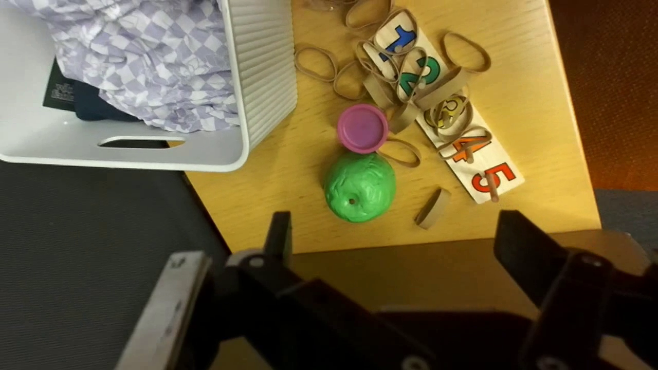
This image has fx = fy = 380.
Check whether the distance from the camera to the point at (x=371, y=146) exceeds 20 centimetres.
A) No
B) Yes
B) Yes
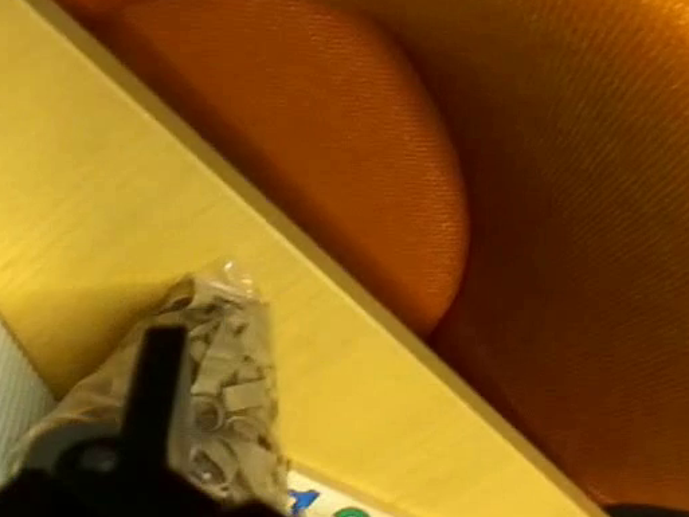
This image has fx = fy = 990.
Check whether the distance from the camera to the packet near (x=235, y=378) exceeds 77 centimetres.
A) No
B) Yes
A) No
